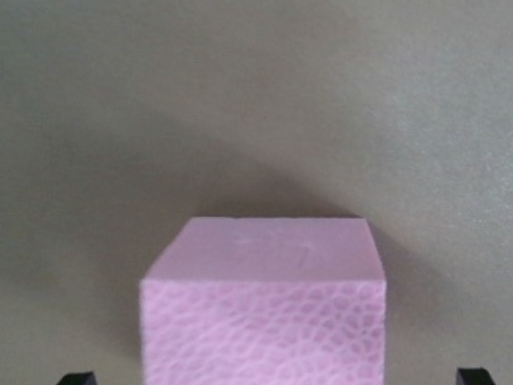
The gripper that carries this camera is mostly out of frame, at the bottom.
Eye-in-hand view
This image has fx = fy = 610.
Distance from the claw tips to the pink block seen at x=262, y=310 is estimated at 1.2in.
